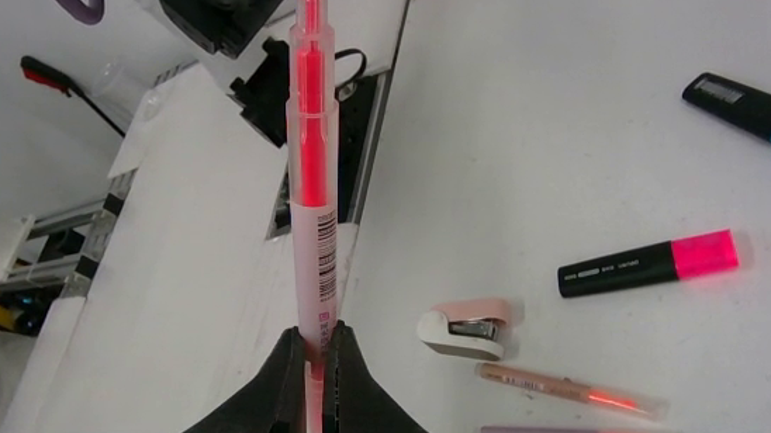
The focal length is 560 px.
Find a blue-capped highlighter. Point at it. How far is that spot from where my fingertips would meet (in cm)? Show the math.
Where the fingertips would meet: pixel (322, 341), depth ≈ 14.9 cm
Blue-capped highlighter: pixel (742, 107), depth ≈ 36.2 cm
Ahead = object depth - fingertip depth = 36.2 - 14.9 = 21.3 cm
Right of the fingertips ≈ 26.9 cm
Down from the fingertips ≈ -12.6 cm
Total distance = sqrt(ahead^2 + right^2 + down^2) = sqrt(21.3^2 + 26.9^2 + (-12.6)^2) = 36.6 cm
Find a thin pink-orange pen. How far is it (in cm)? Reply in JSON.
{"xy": [310, 139], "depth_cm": 11.0}
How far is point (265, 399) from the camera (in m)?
0.095
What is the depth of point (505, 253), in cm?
43.7
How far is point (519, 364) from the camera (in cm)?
39.1
